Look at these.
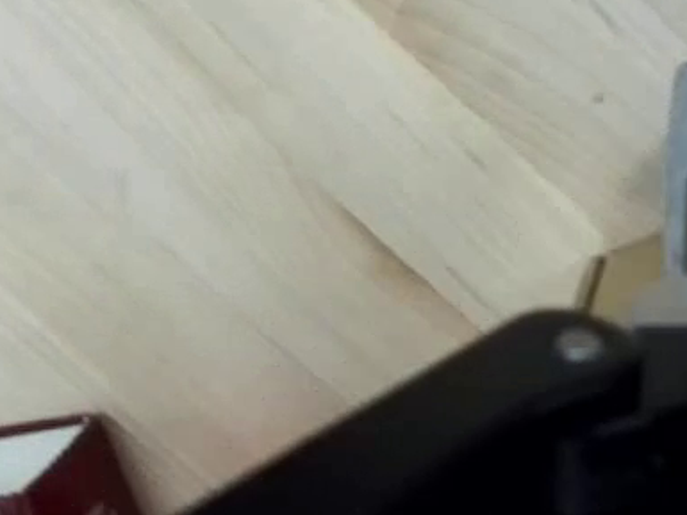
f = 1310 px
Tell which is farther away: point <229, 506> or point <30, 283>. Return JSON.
{"result": "point <30, 283>"}
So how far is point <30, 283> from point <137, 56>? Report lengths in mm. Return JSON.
{"result_mm": 74}
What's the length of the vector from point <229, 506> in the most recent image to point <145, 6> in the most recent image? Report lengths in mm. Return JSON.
{"result_mm": 232}
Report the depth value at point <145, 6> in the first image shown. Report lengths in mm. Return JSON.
{"result_mm": 317}
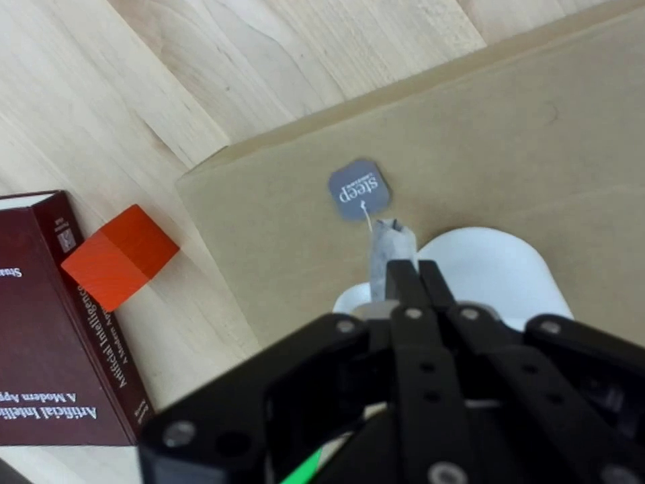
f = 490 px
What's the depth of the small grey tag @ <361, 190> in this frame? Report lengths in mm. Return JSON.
{"result_mm": 258}
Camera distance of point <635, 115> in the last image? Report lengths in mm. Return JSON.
{"result_mm": 222}
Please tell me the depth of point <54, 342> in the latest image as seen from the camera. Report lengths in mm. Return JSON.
{"result_mm": 415}
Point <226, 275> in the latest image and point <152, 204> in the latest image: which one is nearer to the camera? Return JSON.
{"result": "point <226, 275> in the latest image"}
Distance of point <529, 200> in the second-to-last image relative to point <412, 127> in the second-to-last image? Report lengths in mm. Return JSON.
{"result_mm": 33}
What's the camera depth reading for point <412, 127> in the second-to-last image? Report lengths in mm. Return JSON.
{"result_mm": 310}
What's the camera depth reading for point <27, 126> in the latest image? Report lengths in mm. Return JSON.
{"result_mm": 376}
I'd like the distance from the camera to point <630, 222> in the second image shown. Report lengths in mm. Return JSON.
{"result_mm": 243}
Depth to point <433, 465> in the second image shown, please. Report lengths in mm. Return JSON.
{"result_mm": 71}
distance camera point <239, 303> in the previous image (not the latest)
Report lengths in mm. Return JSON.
{"result_mm": 345}
